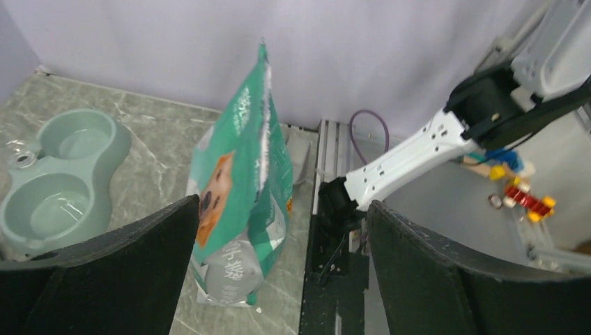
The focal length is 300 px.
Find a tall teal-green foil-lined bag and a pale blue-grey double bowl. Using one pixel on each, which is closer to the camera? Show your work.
Tall teal-green foil-lined bag: at (240, 172), depth ≈ 27.7 cm
Pale blue-grey double bowl: at (56, 207), depth ≈ 54.3 cm
Compare the depths: 27.7 < 54.3
Closer to the camera: tall teal-green foil-lined bag
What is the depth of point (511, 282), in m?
0.051
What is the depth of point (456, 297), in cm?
6.7
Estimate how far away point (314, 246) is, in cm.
59.0
